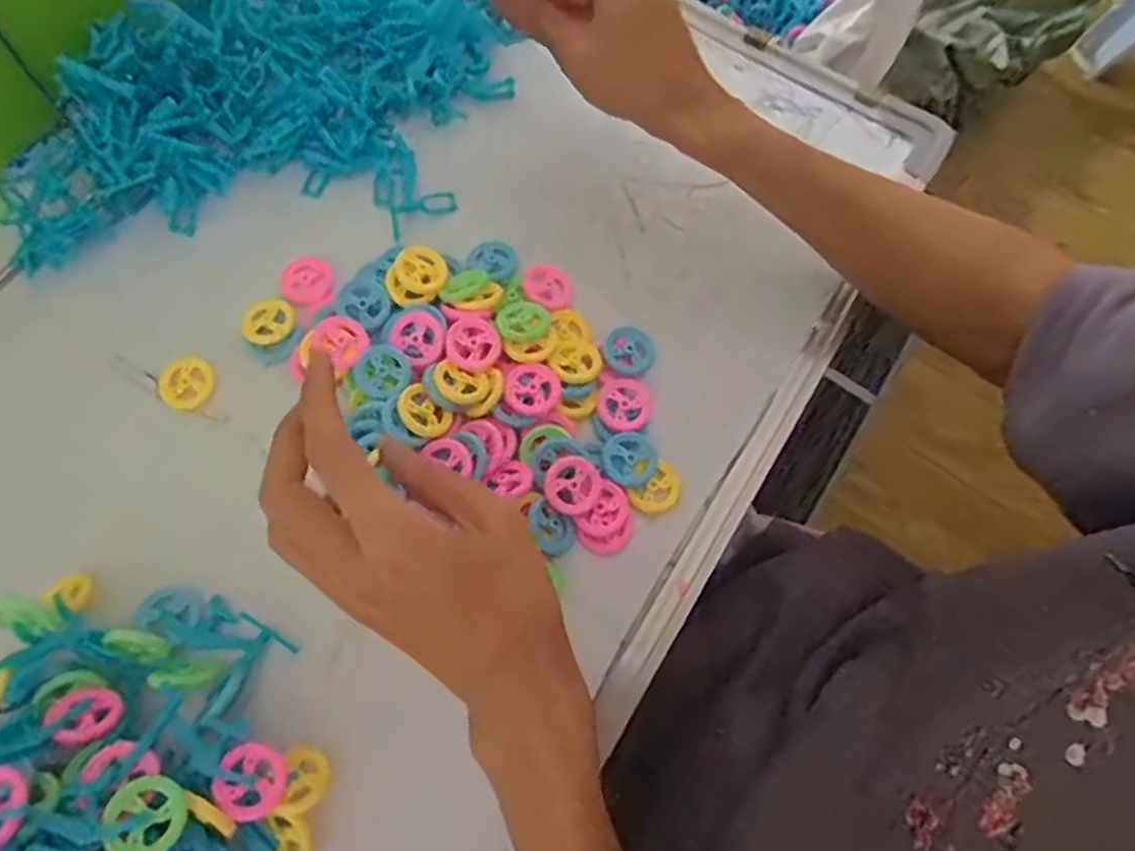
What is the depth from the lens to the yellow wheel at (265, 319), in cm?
38.9
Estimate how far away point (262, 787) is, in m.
0.302
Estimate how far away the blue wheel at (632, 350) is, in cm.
39.4
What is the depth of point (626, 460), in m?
0.371
